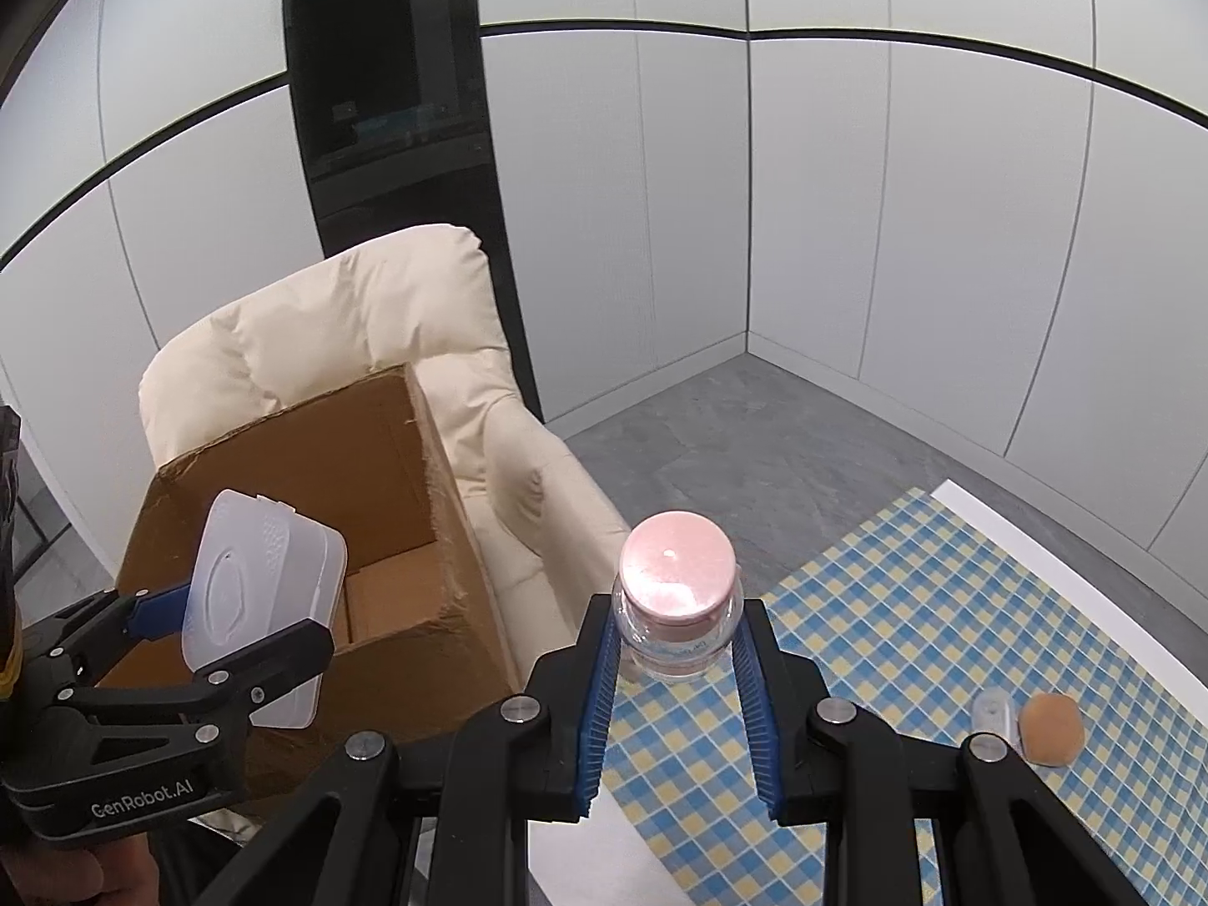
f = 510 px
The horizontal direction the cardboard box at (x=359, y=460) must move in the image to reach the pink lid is right.
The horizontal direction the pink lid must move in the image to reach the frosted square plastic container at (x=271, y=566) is left.
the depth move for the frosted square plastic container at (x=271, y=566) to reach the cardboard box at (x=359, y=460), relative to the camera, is farther
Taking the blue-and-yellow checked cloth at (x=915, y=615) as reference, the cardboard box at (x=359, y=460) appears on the left side in the photo.
